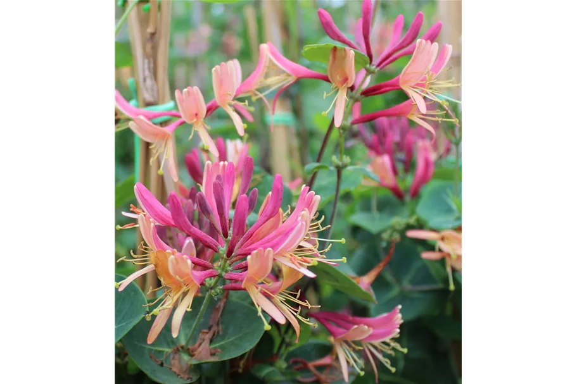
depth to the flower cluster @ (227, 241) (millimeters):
352
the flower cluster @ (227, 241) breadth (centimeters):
10
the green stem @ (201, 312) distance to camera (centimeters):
35
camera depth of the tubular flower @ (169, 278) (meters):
0.33
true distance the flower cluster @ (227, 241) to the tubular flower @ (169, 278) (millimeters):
33
